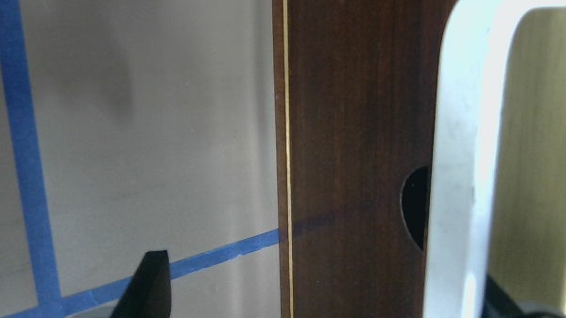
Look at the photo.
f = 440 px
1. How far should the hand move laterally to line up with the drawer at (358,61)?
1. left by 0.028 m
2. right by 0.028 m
2.
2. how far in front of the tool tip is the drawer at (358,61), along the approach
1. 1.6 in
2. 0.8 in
1.
